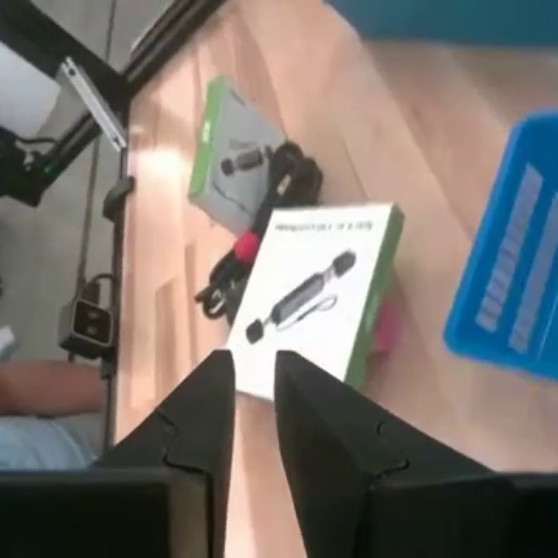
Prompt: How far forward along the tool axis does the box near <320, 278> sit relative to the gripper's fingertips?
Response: 16.5 cm ahead.

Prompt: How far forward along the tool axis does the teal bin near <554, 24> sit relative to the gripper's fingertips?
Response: 20.5 cm ahead.

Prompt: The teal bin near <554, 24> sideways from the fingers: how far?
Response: 17.6 cm to the right to line up with the teal bin near <554, 24>.

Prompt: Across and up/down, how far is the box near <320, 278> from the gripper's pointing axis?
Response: To center the box near <320, 278> on the tool axis, the gripper moves 5.2 cm to the right and 3.9 cm down.

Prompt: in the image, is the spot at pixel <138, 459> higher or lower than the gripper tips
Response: In the image, the spot at pixel <138, 459> appears lower than the gripper tips.

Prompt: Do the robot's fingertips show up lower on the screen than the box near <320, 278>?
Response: Yes.

